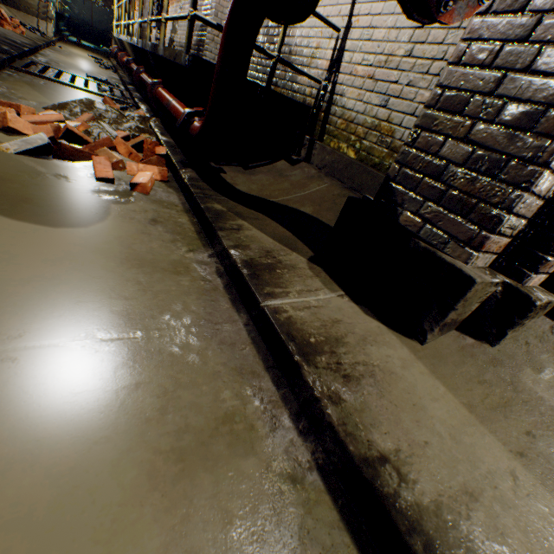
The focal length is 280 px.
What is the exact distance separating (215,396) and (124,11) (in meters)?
10.4

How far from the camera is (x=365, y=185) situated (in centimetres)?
245

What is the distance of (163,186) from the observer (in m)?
2.36

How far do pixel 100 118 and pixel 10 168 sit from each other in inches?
71.4

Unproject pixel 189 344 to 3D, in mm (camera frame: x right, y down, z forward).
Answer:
(-349, 270, 1102)

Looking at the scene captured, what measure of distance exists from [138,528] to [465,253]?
1503 mm

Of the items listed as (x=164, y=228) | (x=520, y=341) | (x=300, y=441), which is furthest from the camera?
(x=164, y=228)

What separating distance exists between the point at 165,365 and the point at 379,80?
9.32 ft

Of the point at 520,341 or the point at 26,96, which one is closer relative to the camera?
the point at 520,341

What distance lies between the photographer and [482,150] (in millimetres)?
1213

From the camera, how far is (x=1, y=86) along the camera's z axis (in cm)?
314

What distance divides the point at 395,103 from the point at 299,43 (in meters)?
1.91

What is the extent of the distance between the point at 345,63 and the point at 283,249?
90.2 inches

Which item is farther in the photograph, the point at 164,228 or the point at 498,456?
the point at 164,228

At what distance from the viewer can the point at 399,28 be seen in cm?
229

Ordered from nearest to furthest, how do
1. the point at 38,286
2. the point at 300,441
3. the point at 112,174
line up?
the point at 300,441 < the point at 38,286 < the point at 112,174

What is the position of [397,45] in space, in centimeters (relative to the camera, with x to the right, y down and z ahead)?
(100, -193, 230)

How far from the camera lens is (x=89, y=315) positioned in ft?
3.46

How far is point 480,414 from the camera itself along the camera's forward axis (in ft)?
3.54

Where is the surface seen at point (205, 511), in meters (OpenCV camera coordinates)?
(-0.18, 0.59, 0.70)

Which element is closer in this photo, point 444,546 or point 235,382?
point 444,546

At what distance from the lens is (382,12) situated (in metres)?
2.42

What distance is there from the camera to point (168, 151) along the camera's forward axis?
2859 mm
